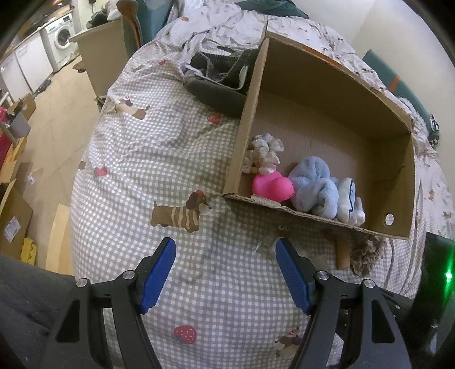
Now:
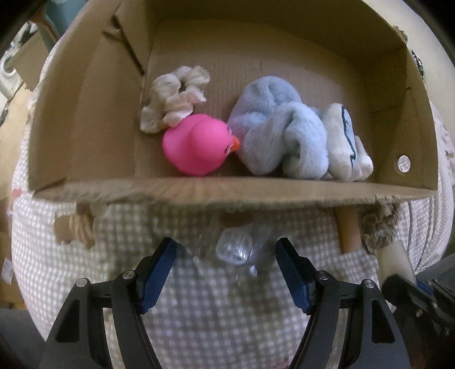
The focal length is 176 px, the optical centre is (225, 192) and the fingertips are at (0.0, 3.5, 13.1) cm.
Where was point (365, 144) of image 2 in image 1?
[364, 203]
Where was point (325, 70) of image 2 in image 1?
[349, 150]
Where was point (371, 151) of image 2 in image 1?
[367, 208]
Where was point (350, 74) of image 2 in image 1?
[366, 151]
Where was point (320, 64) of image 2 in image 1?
[347, 144]
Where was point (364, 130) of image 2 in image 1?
[365, 194]
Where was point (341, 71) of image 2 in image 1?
[360, 150]
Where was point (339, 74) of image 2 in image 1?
[359, 152]
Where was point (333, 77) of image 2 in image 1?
[353, 155]
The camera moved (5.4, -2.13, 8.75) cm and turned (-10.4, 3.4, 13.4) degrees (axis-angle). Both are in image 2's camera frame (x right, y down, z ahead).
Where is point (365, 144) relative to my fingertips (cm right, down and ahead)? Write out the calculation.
Same point in image 1: (364, 203)
Lens distortion: too large to triangulate
Estimated depth ≈ 14.9 cm
Right of the camera ≈ 16.1 cm
Down from the camera ≈ -5.6 cm
Offset = (right, down, depth) - fingertips = (16.1, -5.6, 14.9) - (0.0, 3.5, 13.1) = (16.1, -9.1, 1.8) cm
If I closed now, would that point be between the fingertips? no
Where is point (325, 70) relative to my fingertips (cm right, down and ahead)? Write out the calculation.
Same point in image 1: (349, 150)
Lens distortion: too large to triangulate
Estimated depth ≈ 13.7 cm
Right of the camera ≈ 11.2 cm
Down from the camera ≈ -13.7 cm
Offset = (right, down, depth) - fingertips = (11.2, -13.7, 13.7) - (0.0, 3.5, 13.1) = (11.2, -17.2, 0.6) cm
If I closed now, would that point be between the fingertips? no
